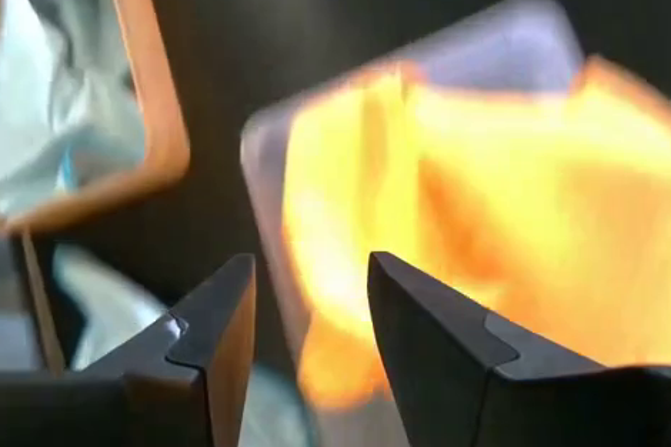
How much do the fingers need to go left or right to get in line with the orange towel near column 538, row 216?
right: 90 mm

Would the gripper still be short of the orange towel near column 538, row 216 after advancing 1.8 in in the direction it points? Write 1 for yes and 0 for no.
1

